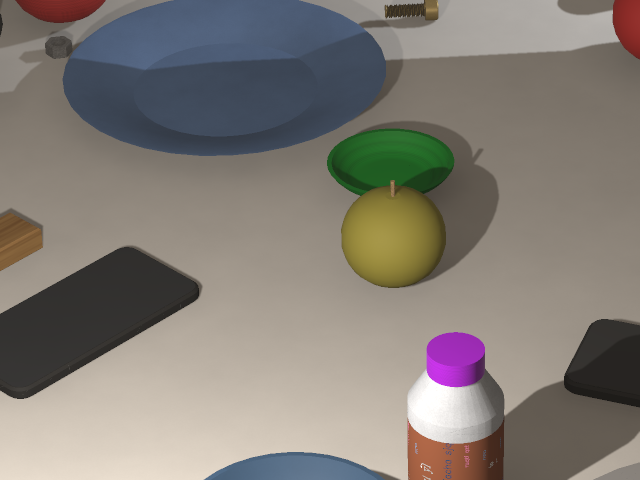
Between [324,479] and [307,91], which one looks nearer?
[324,479]

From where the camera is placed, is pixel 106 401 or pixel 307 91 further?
pixel 307 91

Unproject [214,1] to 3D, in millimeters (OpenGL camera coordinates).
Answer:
(-74, 167, -1853)

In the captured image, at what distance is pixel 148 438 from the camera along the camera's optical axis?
146.7cm

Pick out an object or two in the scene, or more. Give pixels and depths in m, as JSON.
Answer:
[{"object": "nut", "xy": [58, 47], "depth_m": 1.820}, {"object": "bowl", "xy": [390, 160], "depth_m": 1.695}]

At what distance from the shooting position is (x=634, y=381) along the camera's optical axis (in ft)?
4.870

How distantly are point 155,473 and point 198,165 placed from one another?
316 mm

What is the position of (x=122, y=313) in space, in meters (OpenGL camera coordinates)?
(-0.116, -0.043, -1.553)

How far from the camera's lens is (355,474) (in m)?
1.392

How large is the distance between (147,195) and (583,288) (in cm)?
28.9

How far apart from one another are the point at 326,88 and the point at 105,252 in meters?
0.227

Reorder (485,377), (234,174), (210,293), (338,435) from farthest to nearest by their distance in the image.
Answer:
(234,174)
(210,293)
(338,435)
(485,377)

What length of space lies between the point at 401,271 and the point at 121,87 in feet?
1.021

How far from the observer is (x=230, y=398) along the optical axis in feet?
4.905

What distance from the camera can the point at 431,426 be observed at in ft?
4.448

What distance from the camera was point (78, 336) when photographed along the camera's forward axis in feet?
5.036

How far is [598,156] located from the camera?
66.91 inches

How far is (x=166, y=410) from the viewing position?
148.7 cm
